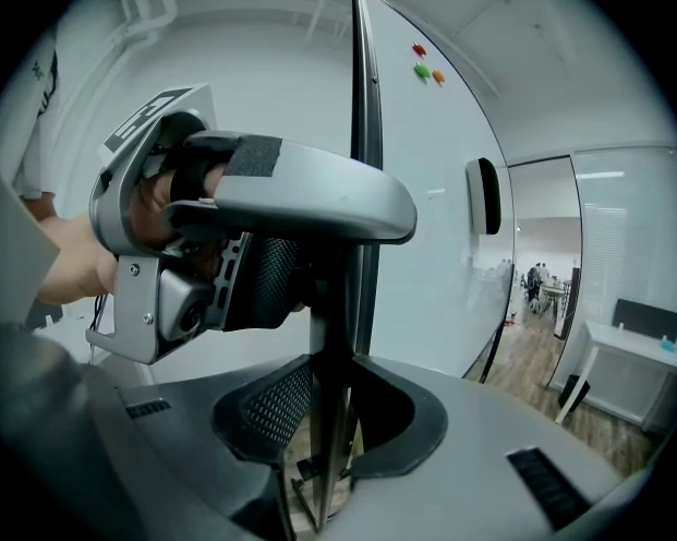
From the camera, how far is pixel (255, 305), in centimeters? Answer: Roughly 10.5 cm from the viewpoint.
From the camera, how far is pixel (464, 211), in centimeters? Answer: Roughly 42.4 cm from the viewpoint.
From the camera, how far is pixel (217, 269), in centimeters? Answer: Roughly 9.4 cm from the viewpoint.
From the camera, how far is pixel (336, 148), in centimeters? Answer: Roughly 25.0 cm from the viewpoint.
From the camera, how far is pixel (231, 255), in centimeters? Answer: Roughly 9.7 cm from the viewpoint.
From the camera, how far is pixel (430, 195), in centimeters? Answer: Roughly 35.2 cm from the viewpoint.
